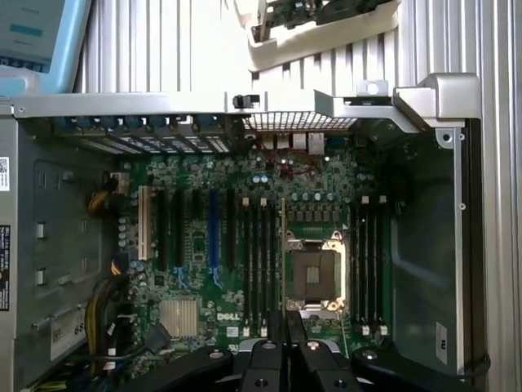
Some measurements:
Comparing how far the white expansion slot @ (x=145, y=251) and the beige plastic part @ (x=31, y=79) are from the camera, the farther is the white expansion slot.
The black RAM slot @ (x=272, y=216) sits 38.1 cm from the camera.
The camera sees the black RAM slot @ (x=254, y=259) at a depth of 38.1 cm.
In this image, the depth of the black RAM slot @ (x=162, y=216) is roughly 38.3 cm.
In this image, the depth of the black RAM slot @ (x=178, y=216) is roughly 38.4 cm.
